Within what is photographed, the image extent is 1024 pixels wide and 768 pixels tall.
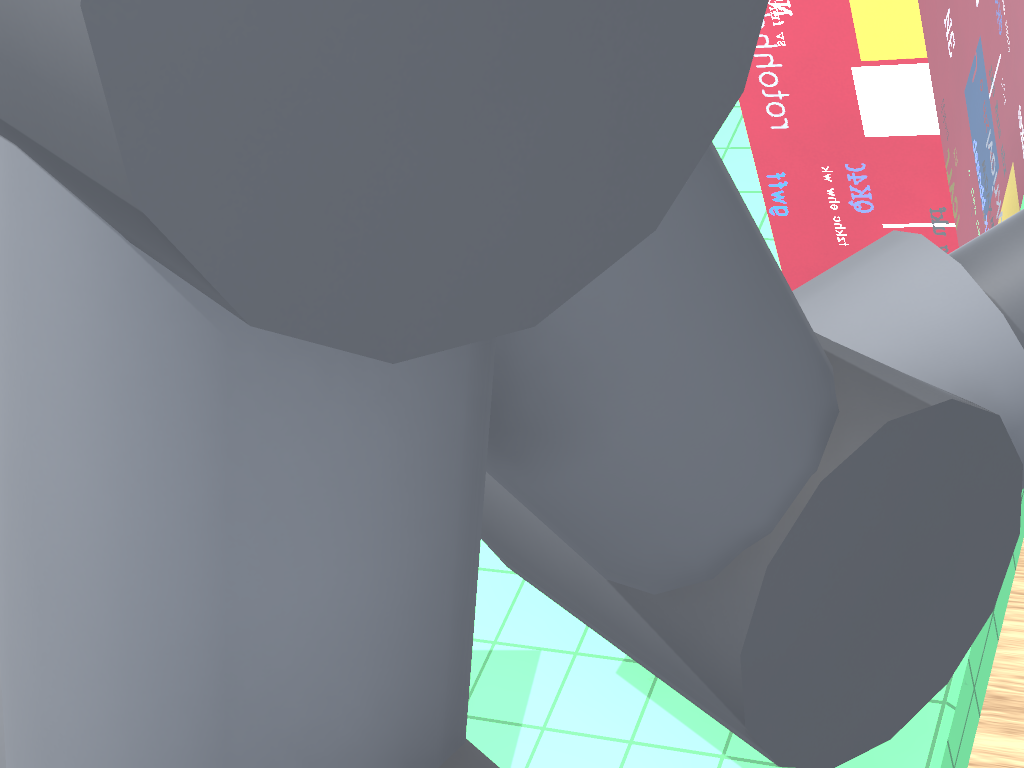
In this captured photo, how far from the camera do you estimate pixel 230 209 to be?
18.5 centimetres

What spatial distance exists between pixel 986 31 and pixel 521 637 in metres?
0.23

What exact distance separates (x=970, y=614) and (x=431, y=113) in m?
0.28

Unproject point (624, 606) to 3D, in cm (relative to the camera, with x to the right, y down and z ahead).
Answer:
(2.6, 5.1, 40.9)

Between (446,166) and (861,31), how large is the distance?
0.30 m

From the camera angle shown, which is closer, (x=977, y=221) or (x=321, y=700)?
(x=321, y=700)

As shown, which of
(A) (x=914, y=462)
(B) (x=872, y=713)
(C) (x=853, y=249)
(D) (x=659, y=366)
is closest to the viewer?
(D) (x=659, y=366)

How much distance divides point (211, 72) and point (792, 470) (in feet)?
0.69

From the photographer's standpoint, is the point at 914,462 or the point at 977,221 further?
the point at 977,221

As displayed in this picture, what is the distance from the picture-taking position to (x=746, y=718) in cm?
38.7

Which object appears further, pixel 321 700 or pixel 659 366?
pixel 659 366

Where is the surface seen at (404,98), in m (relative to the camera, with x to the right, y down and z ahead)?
(-0.012, -0.031, 0.193)

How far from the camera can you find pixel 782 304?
341 mm

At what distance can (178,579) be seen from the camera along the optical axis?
9.12 inches

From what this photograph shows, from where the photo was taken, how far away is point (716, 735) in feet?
1.57

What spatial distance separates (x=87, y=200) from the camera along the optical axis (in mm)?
208

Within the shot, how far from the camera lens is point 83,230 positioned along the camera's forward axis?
0.21m

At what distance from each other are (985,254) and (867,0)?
78 mm

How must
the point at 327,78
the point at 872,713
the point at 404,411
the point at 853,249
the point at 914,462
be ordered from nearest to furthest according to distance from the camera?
1. the point at 327,78
2. the point at 404,411
3. the point at 914,462
4. the point at 872,713
5. the point at 853,249

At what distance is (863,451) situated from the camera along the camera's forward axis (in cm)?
37.6

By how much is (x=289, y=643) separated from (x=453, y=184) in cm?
7.2

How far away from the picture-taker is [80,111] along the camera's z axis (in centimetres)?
17.9

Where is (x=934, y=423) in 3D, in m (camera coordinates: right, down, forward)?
(0.093, 0.009, 0.389)
